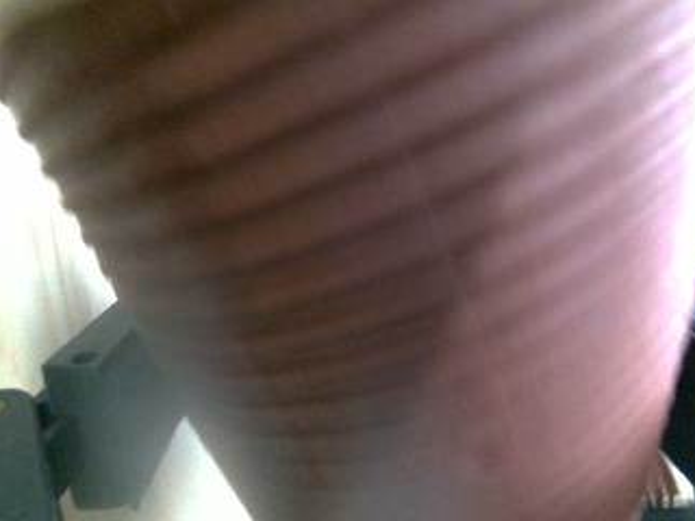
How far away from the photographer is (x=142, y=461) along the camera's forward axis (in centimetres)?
7.6

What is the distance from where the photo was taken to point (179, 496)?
13.0cm

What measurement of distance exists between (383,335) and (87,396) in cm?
4.3

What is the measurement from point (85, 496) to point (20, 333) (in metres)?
0.057

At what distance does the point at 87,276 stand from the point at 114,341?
74 millimetres

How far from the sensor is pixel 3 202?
0.122m

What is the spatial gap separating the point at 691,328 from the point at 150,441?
8.7 centimetres

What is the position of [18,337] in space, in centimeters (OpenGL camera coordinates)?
(-7.6, -1.8, -10.9)

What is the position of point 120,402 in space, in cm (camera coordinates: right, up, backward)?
(-3.4, -2.2, -7.1)

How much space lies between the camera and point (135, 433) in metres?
0.075

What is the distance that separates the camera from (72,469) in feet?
0.229

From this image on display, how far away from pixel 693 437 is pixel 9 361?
0.436ft

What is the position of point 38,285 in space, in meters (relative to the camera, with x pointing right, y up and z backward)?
(-0.079, -0.006, -0.121)

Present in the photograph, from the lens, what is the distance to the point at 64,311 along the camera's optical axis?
0.125m

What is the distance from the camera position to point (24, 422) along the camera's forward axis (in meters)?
0.060

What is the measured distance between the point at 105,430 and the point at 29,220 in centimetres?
8.4

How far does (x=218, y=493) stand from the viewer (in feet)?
0.460

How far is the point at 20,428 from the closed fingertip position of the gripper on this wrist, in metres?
0.075

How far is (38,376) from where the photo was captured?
101mm
